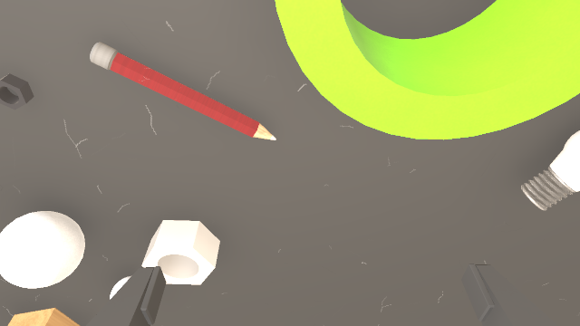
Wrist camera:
The photo places the spot at pixel (x=349, y=159) at a depth of nineteen centimetres.
The photo places the nut located at (x=185, y=244) at a depth of twenty-one centimetres.
The photo places the pencil located at (x=176, y=91) at a depth of sixteen centimetres.
The photo places the spot at pixel (x=508, y=239) at a depth of twenty-three centimetres.
The photo places the bulb located at (x=556, y=177) at a depth of eighteen centimetres.
